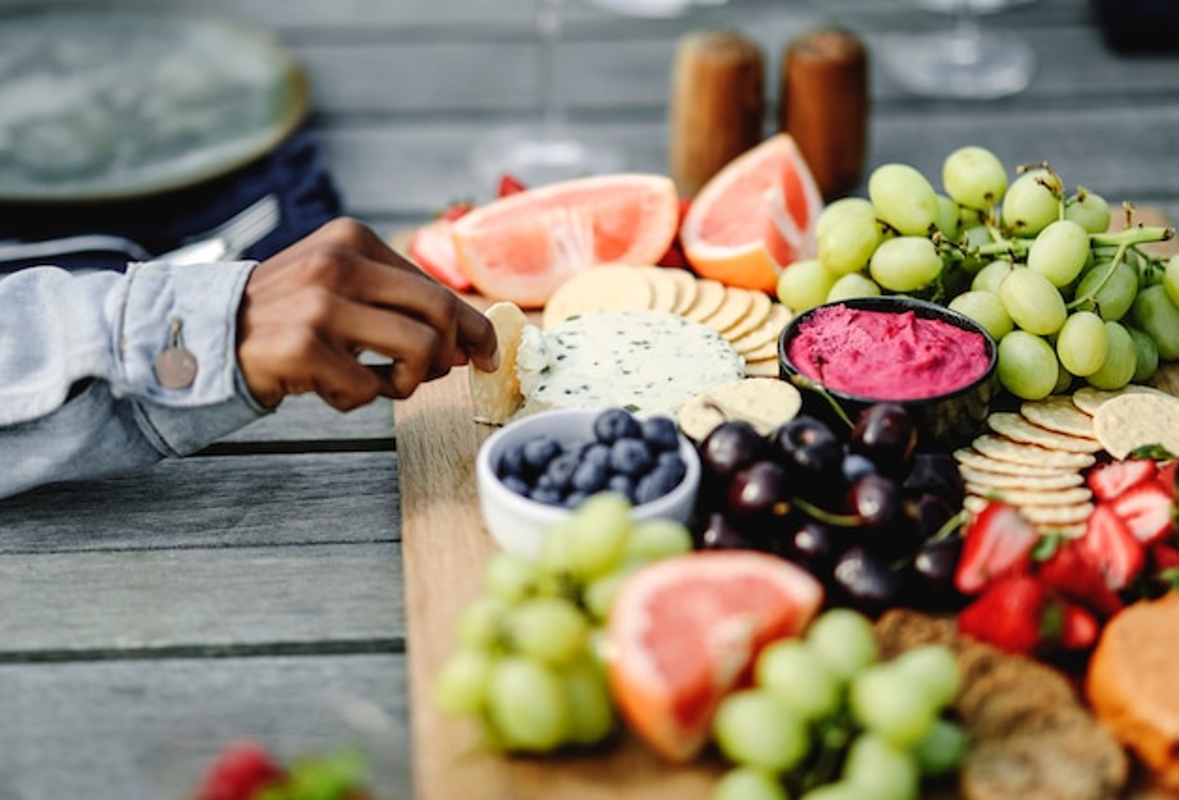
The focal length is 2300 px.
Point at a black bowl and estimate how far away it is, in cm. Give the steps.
Location: (925, 411)
Edge pixels: (778, 345), (993, 400)
Size in pixels = √((993 − 778)² + (400 − 345)²) = 222 px
Real size ≈ 9.2 cm
Depth = focal length × real size ÷ size in pixels = 2300 × 9.2 ÷ 222 = 95.3 cm
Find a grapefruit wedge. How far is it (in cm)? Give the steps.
Location: (564, 234)
Edge pixels: (458, 262), (678, 202)
Size in pixels = √((678 − 458)² + (262 − 202)²) = 228 px
Real size ≈ 11.2 cm
Depth = focal length × real size ÷ size in pixels = 2300 × 11.2 ÷ 228 = 113.0 cm
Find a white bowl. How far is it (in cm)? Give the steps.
Location: (539, 516)
Edge pixels: (479, 486), (699, 477)
Size in pixels = √((699 − 479)² + (486 − 477)²) = 220 px
Real size ≈ 8.7 cm
Depth = focal length × real size ÷ size in pixels = 2300 × 8.7 ÷ 220 = 91.0 cm
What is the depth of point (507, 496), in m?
0.898
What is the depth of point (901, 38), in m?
1.561
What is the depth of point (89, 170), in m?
1.286
